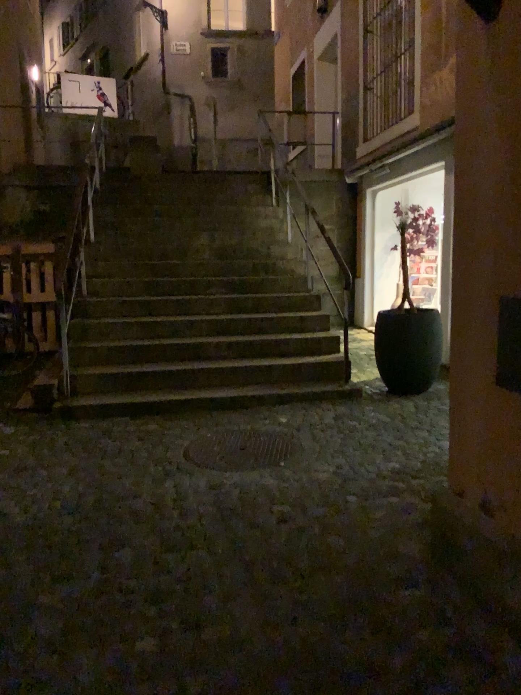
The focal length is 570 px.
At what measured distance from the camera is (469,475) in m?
2.05

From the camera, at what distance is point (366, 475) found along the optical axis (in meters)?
3.09

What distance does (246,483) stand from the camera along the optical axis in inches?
120

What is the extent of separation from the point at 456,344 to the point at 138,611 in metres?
1.47

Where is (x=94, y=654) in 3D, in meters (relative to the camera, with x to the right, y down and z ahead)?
(-0.52, 1.00, 1.82)

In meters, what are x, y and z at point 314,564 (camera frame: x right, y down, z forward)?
(0.22, 0.89, 2.26)

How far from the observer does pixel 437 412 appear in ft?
13.4

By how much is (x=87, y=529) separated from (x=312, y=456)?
1.39 metres

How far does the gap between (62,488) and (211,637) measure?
1.43m

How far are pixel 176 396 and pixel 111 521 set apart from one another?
6.22 feet

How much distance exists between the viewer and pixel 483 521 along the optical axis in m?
1.96

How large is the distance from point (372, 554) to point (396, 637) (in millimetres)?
476

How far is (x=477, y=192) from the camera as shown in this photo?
1914 millimetres

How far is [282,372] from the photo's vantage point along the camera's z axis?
4824mm

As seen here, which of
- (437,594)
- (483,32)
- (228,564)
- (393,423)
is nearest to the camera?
(483,32)

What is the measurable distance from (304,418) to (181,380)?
1137 mm

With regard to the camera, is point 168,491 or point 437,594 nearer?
point 437,594

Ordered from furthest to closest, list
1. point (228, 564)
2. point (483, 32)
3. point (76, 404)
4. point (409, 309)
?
point (409, 309) > point (76, 404) > point (228, 564) > point (483, 32)

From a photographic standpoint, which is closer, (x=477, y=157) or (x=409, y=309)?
(x=477, y=157)

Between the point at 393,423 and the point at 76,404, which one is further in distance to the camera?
the point at 76,404

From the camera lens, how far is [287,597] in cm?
208

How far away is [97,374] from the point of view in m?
4.66

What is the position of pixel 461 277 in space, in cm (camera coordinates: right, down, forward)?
(71, -22, 202)
